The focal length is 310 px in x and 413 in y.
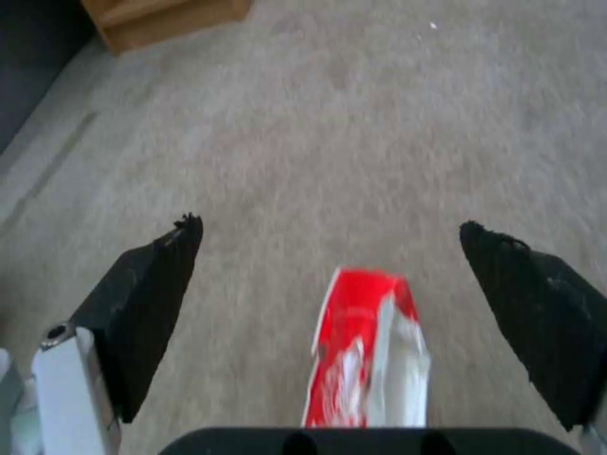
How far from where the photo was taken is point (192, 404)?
0.851 ft

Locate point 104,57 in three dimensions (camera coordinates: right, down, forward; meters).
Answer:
(-0.533, -0.342, 0.813)

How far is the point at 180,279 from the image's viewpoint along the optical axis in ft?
0.354

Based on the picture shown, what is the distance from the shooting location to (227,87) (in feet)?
1.722

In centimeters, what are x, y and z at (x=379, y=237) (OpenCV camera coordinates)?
(7.1, 0.6, 28.8)

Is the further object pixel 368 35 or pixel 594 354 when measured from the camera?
pixel 368 35

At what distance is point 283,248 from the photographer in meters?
0.315

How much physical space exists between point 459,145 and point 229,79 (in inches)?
15.39

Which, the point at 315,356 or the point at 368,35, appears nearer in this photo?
the point at 315,356

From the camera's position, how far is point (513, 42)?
0.369 meters

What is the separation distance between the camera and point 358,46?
0.469 metres

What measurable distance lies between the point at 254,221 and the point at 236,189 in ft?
0.181

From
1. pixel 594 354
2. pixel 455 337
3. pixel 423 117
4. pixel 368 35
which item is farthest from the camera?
pixel 368 35

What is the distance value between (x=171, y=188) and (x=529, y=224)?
41.0cm

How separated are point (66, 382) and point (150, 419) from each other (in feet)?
0.785

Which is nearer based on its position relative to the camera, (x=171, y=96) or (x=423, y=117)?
(x=423, y=117)

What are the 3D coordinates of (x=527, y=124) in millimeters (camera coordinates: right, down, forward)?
(221, -78, 302)

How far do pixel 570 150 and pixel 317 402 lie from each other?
0.278 meters

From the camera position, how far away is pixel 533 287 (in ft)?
0.271

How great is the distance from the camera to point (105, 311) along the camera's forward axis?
0.253 ft

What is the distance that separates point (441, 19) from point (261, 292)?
389 millimetres

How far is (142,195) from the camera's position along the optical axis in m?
0.437

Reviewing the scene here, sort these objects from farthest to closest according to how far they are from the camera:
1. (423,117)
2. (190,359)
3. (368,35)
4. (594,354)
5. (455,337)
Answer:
(368,35) → (423,117) → (190,359) → (455,337) → (594,354)
